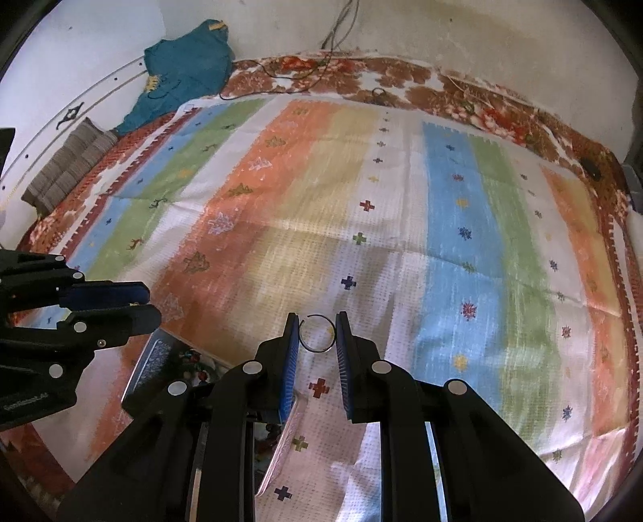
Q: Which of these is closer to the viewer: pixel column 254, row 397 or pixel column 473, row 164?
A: pixel column 254, row 397
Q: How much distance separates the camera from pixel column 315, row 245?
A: 292 millimetres
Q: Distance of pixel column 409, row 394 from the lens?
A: 64 millimetres
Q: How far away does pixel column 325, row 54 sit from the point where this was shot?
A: 649 millimetres
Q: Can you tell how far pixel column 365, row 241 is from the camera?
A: 291 millimetres
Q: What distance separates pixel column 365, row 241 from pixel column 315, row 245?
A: 60 millimetres
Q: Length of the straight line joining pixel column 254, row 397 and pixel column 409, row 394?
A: 48 millimetres
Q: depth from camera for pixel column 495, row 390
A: 188 millimetres
